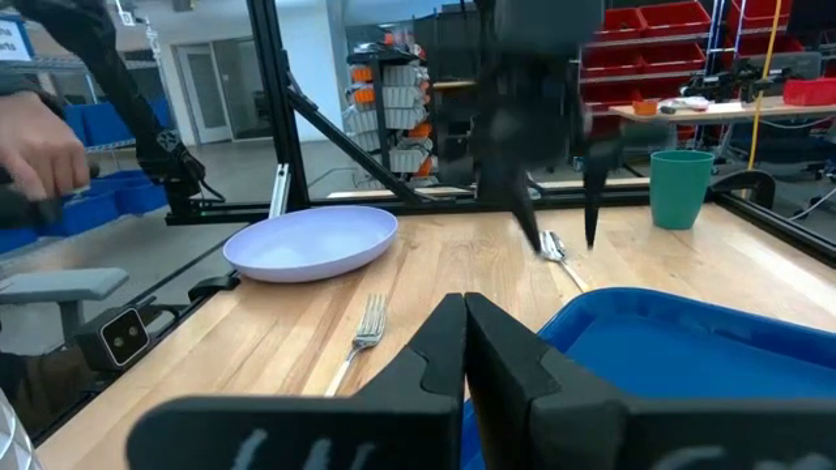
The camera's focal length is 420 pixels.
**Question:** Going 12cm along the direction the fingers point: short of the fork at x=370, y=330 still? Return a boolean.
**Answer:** true

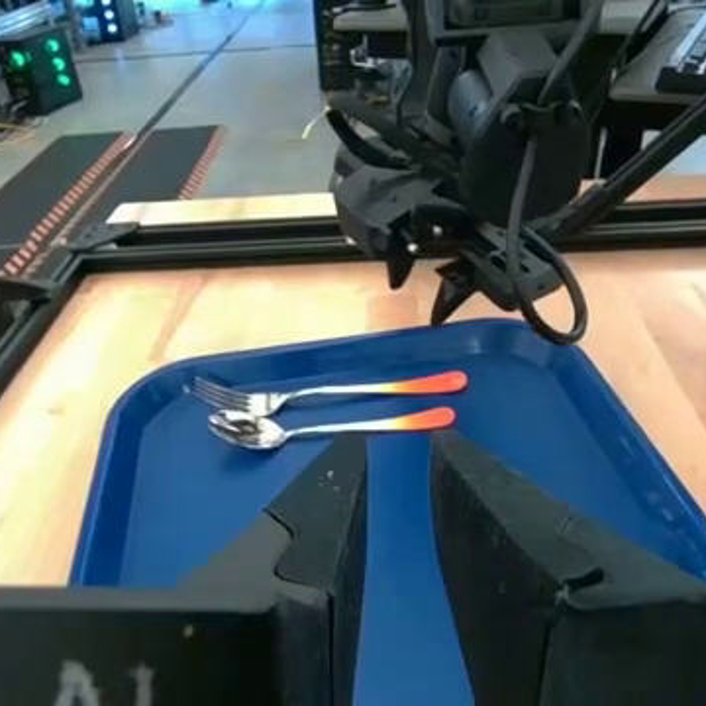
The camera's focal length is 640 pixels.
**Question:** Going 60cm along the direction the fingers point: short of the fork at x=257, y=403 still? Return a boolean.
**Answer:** false

